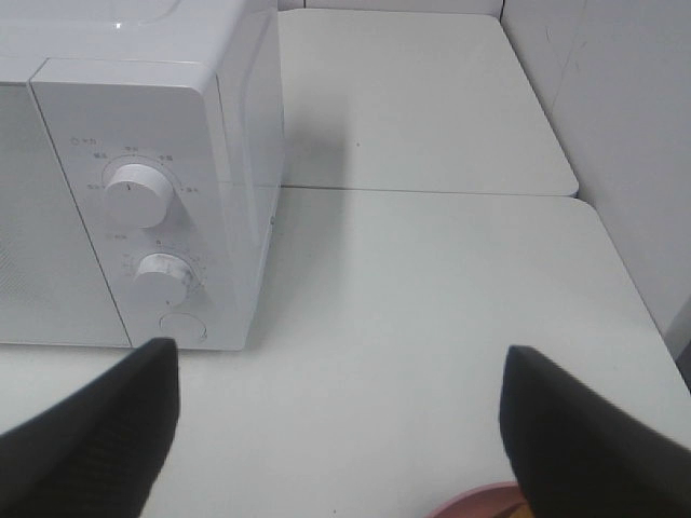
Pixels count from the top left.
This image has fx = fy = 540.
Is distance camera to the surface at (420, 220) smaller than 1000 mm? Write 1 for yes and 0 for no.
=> 1
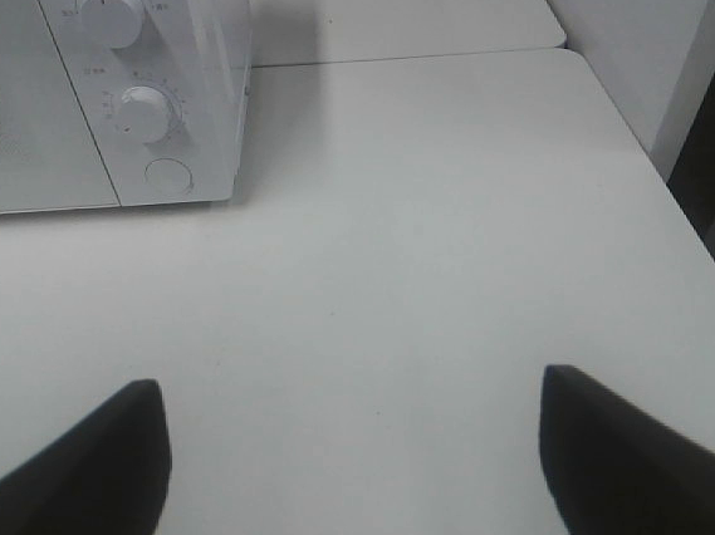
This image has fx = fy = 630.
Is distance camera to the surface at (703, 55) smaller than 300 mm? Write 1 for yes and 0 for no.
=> 0
